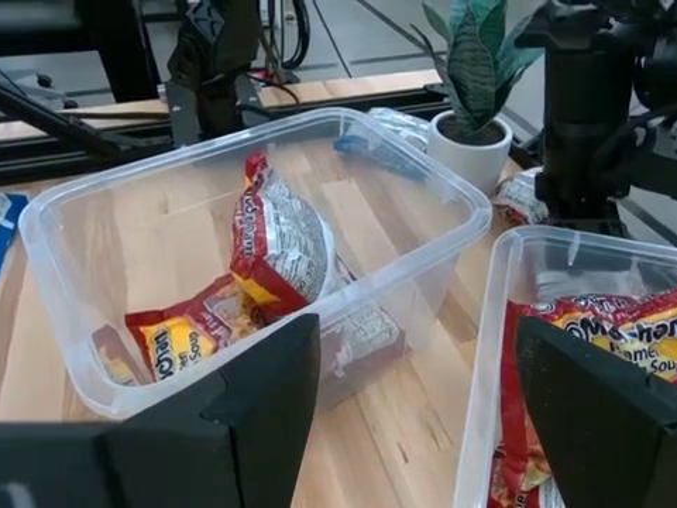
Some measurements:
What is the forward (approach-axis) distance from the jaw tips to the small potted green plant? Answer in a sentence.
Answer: Projected onto the approach axis, the distance from the fingertips to the small potted green plant comes to 39.7 centimeters.
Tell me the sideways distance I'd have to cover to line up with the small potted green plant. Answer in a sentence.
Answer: Lining my fingers up with the small potted green plant takes a sideways move of 9.6 centimeters to the right.
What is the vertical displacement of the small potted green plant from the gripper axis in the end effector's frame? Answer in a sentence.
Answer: The gripper-frame vertical offset from the gripper line to the small potted green plant comes out to 7.7 centimeters up.
